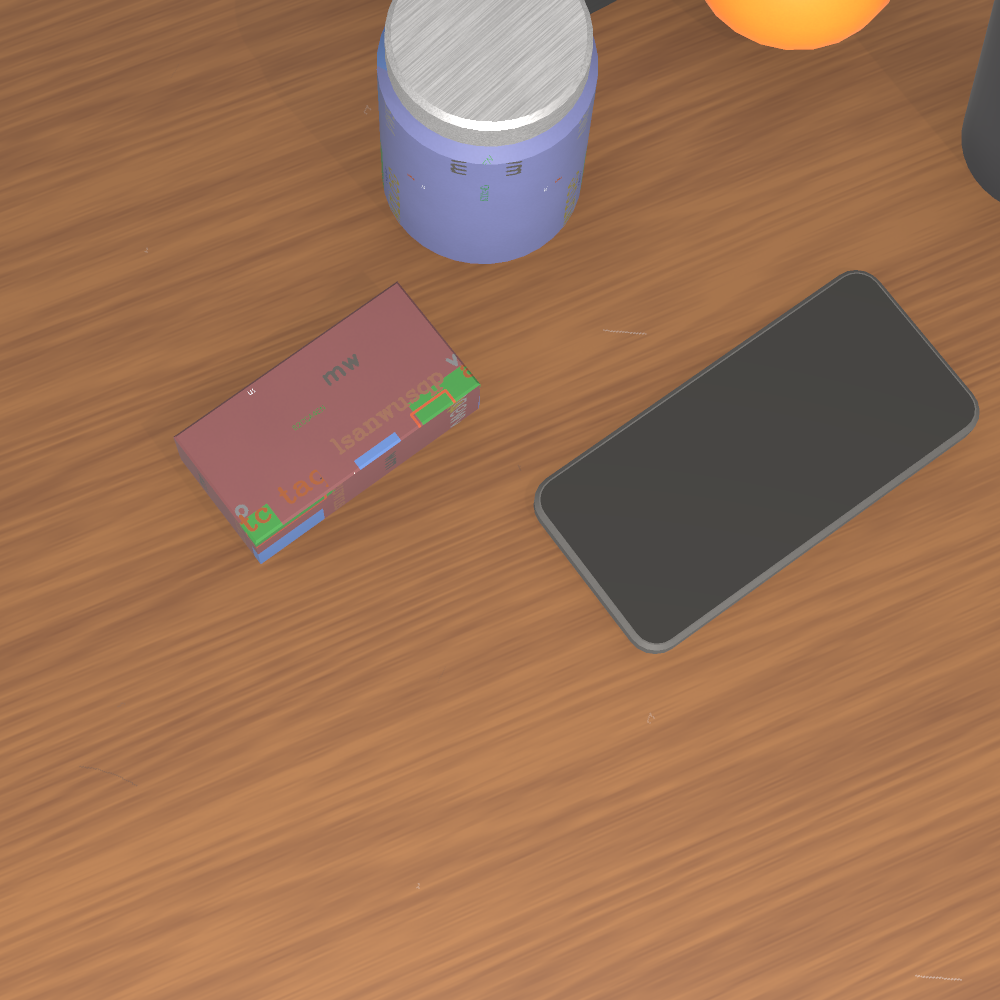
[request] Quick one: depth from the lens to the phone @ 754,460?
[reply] 76.4 cm, roughly.
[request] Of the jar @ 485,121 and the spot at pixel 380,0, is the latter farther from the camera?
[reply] Yes
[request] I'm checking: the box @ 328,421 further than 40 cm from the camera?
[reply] Yes
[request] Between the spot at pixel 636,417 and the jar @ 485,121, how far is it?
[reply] ~12.8 cm
